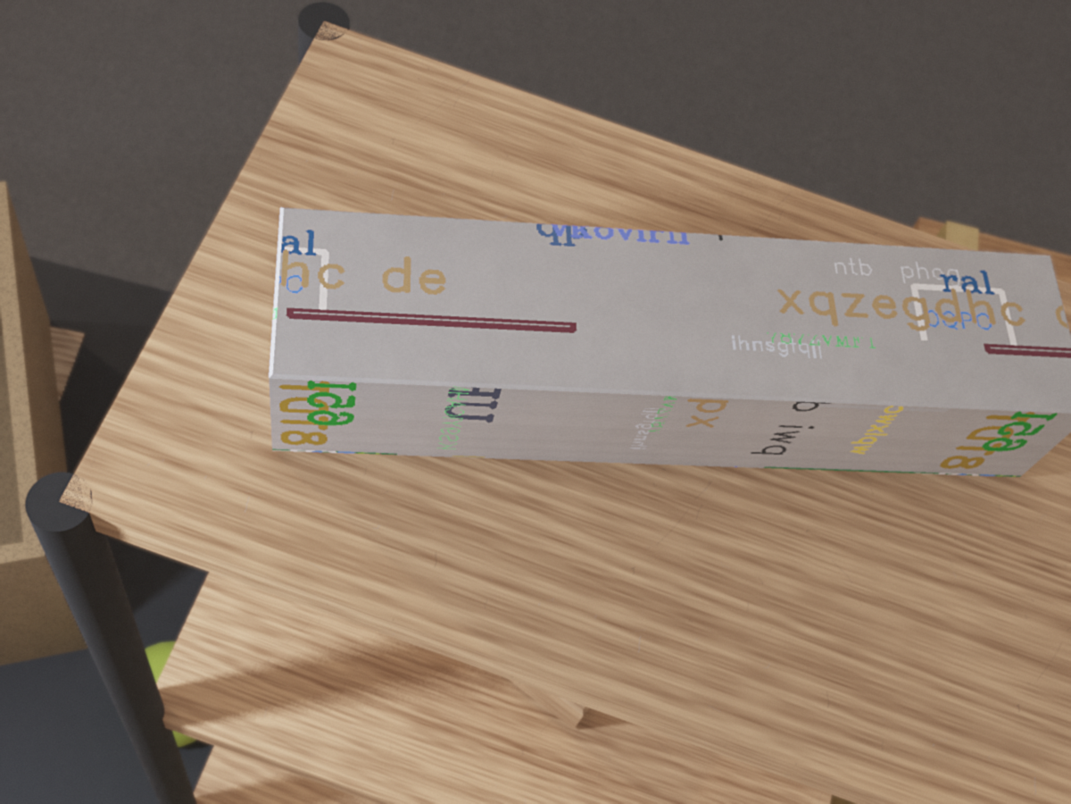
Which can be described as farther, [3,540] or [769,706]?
[3,540]

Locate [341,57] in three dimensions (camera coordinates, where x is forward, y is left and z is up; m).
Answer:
(0.398, 0.058, 0.103)

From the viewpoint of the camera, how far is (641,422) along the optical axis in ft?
1.075

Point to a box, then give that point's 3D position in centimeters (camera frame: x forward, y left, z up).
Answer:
(661, 347), at (32.1, -3.0, 1.3)

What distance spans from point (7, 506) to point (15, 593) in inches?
6.45

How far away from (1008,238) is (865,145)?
0.285m

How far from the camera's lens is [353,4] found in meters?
2.255

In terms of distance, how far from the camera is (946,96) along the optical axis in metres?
2.368

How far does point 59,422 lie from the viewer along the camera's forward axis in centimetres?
94.9

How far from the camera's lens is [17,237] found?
2.855 feet

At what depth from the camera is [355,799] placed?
2.212ft

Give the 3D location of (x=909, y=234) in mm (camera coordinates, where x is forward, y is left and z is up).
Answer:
(400, -112, 50)

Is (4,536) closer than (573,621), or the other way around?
(573,621)

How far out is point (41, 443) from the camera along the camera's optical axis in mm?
816

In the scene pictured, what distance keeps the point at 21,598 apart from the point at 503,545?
0.548 m

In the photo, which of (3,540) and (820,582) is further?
(3,540)

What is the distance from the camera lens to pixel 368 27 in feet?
7.339

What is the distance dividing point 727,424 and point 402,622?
0.306ft
